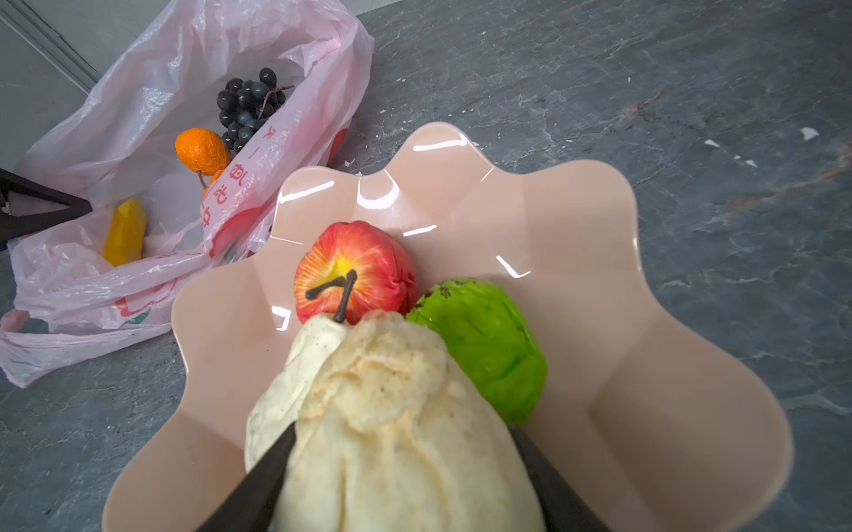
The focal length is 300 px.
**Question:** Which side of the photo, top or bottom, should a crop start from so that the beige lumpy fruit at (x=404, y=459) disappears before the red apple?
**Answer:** bottom

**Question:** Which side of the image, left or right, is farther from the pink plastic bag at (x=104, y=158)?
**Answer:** right

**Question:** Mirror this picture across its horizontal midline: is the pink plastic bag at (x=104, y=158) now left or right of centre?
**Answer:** left

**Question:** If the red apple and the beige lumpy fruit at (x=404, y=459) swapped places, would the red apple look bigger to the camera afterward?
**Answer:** yes

